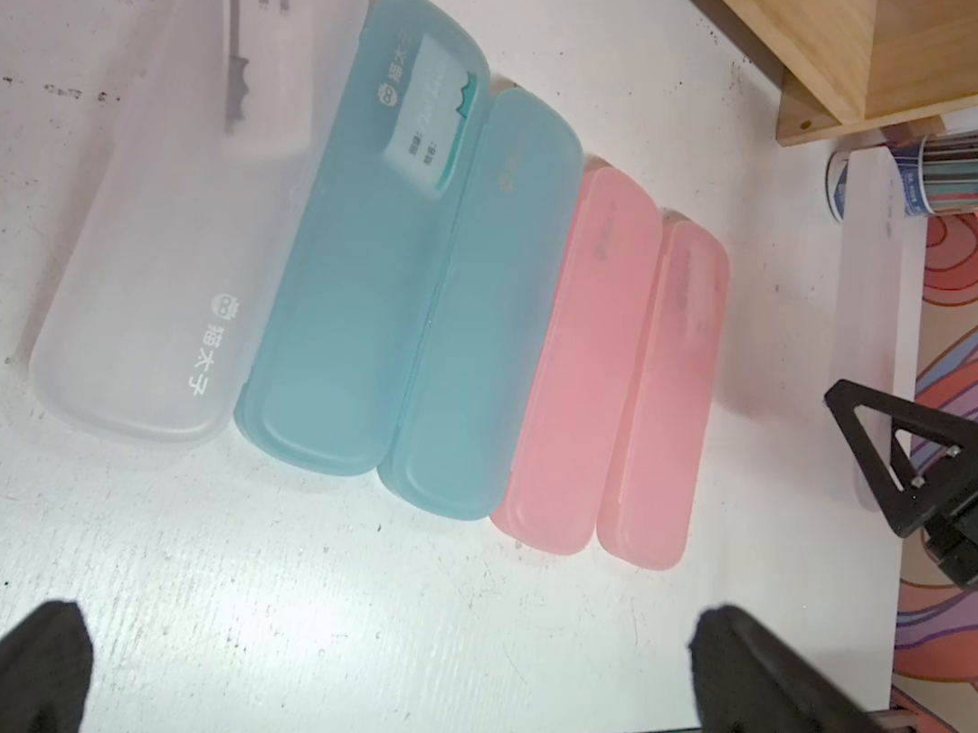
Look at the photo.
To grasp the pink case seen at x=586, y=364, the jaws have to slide right.
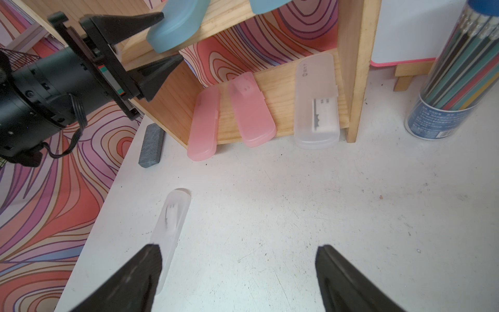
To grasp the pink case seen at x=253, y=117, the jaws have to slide right.
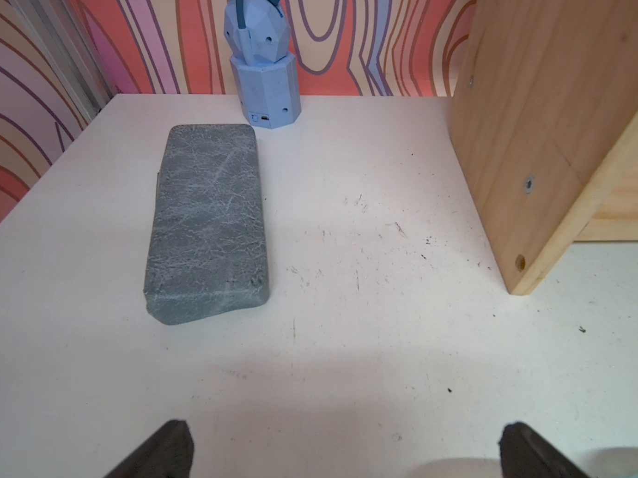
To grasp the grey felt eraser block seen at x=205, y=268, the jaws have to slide left.
